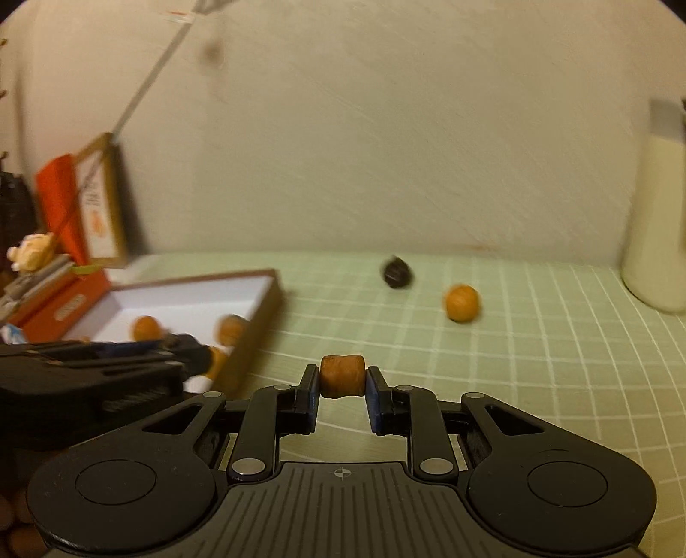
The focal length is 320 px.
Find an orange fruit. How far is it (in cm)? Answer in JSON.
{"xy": [463, 304], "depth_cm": 30.9}
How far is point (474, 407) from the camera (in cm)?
8.1
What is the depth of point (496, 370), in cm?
25.9
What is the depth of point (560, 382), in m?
0.23
